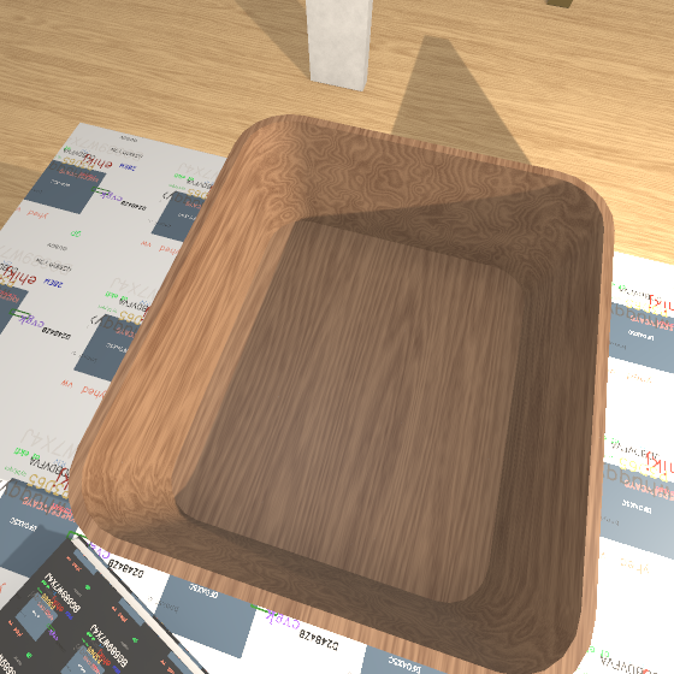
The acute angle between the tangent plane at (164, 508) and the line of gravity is 0°.
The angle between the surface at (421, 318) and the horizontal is 0°.
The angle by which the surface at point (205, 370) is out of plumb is 0°.
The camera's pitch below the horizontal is 69°.
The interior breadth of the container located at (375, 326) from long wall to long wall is 286 mm.
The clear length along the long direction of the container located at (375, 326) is 325 mm.
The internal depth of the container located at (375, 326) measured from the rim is 132 mm.
